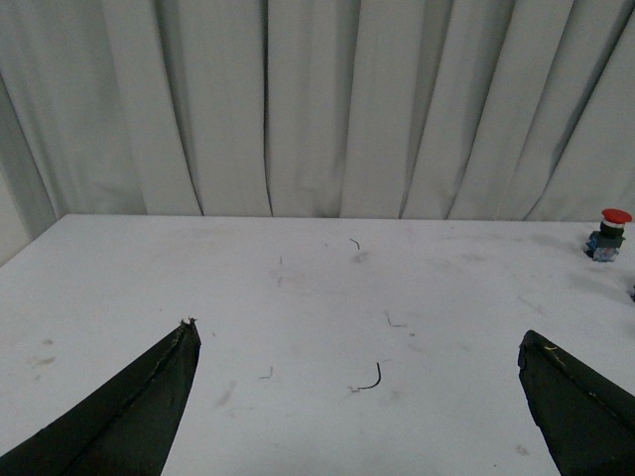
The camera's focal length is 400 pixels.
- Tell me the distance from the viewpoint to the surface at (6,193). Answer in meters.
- 0.576 m
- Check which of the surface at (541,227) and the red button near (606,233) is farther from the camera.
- The surface at (541,227)
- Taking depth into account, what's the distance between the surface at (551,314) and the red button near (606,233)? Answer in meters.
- 0.193 m
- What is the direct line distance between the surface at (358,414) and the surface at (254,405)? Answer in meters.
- 0.099 m
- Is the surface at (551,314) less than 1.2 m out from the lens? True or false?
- True
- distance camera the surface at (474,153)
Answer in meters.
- 0.616 m
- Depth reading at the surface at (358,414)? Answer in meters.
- 0.371 m
